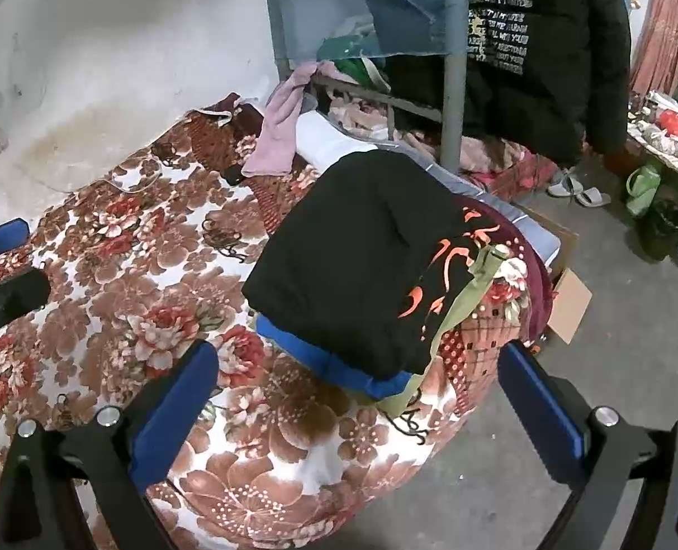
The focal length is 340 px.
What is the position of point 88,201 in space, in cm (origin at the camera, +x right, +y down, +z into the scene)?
(-91.9, -24.5, 98.7)

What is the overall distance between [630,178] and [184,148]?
231.2 centimetres

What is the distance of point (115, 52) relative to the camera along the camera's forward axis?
809mm

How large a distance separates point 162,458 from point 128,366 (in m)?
0.70

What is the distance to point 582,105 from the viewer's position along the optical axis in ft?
1.60

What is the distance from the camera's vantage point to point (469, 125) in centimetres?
75.9

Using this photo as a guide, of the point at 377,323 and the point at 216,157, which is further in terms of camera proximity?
the point at 216,157

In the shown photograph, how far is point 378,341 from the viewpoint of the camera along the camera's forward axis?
14.97 inches

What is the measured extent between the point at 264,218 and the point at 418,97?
522 mm

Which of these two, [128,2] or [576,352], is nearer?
[128,2]

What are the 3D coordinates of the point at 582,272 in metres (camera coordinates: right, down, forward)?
(1.119, 0.010, 1.304)

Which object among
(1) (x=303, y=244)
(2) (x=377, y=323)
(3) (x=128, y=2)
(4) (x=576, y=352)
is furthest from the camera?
(4) (x=576, y=352)

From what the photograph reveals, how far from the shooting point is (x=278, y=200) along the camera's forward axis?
95.0 cm

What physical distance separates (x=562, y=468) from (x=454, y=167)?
84.6cm

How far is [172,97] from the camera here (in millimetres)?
1053

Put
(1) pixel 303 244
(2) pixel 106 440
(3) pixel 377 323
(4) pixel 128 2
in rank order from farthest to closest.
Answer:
(4) pixel 128 2 → (1) pixel 303 244 → (3) pixel 377 323 → (2) pixel 106 440

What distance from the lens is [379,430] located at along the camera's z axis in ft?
1.62

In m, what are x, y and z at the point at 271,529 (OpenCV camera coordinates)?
(-0.111, 0.399, 0.422)

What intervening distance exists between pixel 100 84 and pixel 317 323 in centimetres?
116.6

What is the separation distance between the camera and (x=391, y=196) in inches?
18.90

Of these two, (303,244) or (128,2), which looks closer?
(303,244)

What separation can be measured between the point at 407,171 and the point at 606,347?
46.89 inches

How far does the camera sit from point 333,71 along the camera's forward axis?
3.415 ft
